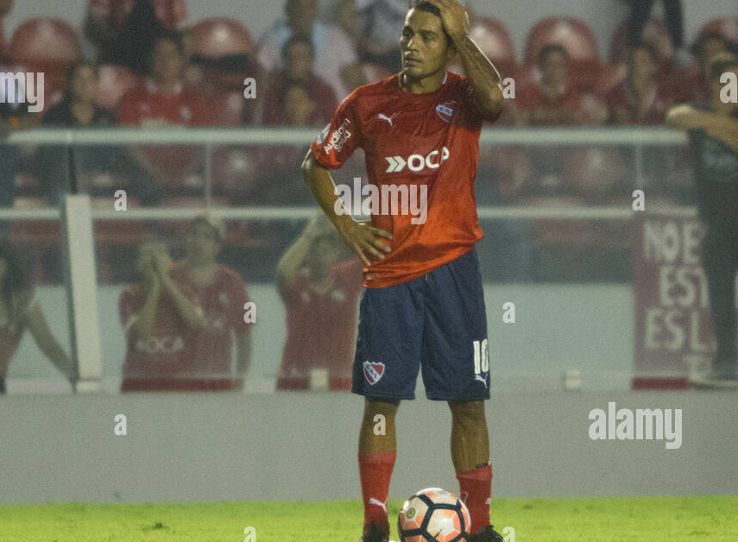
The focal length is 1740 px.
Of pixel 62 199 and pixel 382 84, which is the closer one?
pixel 382 84

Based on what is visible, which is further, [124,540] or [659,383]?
[659,383]

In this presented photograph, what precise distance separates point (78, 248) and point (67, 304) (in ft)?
0.85

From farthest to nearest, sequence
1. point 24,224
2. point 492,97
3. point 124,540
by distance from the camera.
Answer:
point 24,224 > point 124,540 > point 492,97

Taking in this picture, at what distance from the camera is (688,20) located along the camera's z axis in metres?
12.1

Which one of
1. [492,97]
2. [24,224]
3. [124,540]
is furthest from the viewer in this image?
[24,224]

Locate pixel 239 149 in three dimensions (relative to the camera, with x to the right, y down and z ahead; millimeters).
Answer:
(-601, -563, 8074)

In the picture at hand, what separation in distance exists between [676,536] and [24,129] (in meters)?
3.55

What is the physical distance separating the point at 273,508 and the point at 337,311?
941mm

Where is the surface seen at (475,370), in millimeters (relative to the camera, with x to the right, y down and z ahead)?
(337, 316, 5527)

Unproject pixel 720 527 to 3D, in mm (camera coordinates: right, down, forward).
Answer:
(1388, 1014, 6880)

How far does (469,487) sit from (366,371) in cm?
51

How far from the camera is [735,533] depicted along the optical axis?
21.7ft

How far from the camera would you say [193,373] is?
26.4ft

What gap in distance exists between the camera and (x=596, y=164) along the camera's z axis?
8119 mm

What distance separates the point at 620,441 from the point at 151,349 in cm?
224

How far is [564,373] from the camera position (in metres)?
8.15

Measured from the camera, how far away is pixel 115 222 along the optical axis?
7.97 m

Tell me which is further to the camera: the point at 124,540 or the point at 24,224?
the point at 24,224

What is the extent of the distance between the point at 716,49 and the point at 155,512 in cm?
451

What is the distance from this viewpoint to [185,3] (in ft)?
39.1

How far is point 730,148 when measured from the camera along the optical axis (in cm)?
824

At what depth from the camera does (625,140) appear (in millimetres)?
8155
